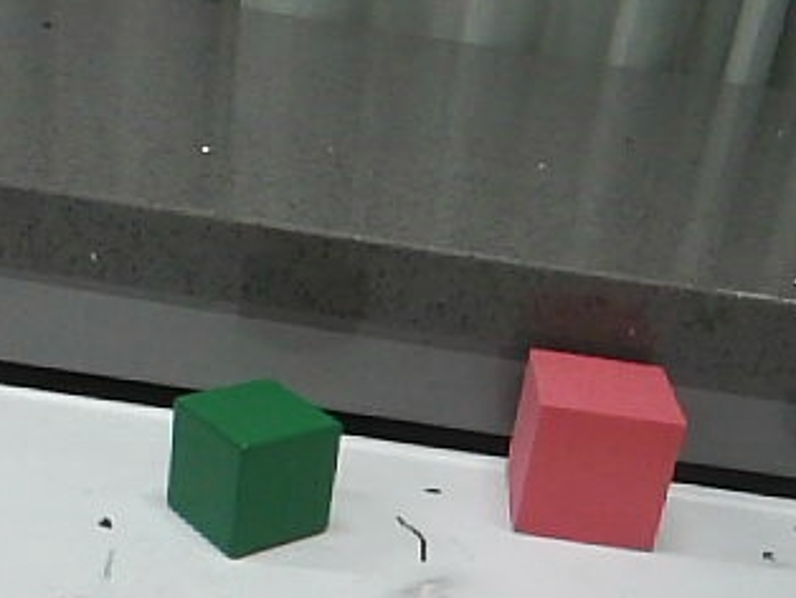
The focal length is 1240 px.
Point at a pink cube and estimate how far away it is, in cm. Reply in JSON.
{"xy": [597, 439], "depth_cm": 50.4}
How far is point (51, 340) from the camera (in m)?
0.589
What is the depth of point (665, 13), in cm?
111.7
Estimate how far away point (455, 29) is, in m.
1.137
